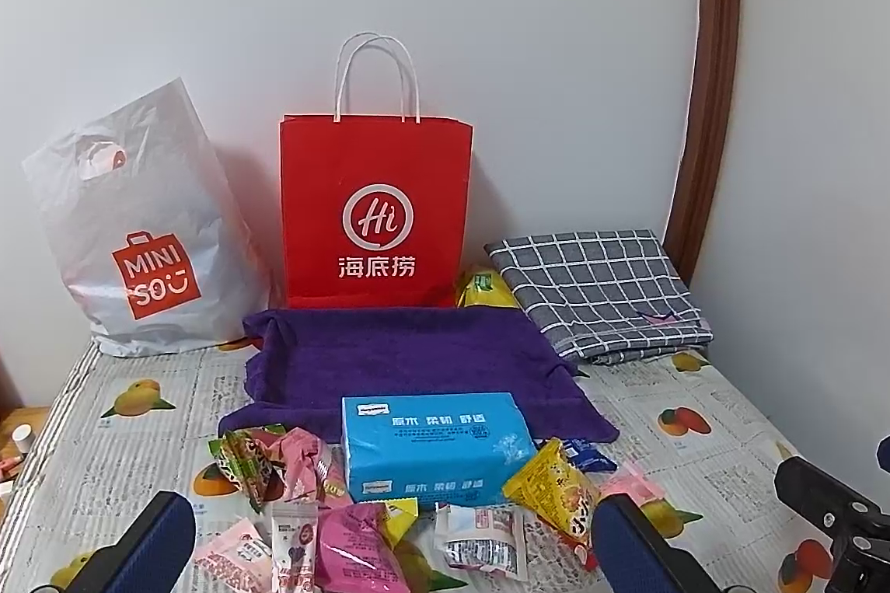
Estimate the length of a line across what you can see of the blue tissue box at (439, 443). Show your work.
Actual size ≈ 9.4 cm
Endpoints: (438, 395), (441, 503)
Size in the image = sqrt((441 - 438)^2 + (503 - 395)^2) = 108 px
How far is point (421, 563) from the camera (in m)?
0.34
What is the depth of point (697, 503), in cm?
38.9
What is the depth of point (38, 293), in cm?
61.1
